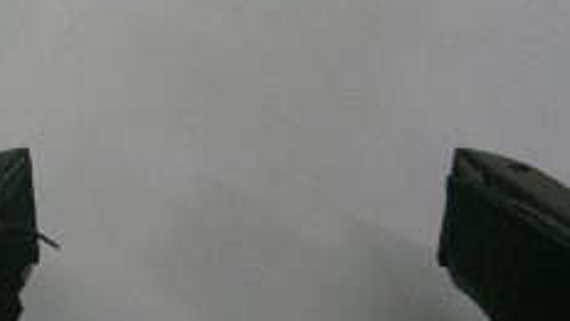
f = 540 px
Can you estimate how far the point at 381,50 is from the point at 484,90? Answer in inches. About 1.1 in
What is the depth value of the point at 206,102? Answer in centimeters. About 14.5 cm
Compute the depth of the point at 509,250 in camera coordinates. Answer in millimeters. About 85 mm
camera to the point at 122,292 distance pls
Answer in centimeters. About 12.3 cm
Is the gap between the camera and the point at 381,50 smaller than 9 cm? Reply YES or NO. NO
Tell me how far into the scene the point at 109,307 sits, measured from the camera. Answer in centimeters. About 12.2 cm
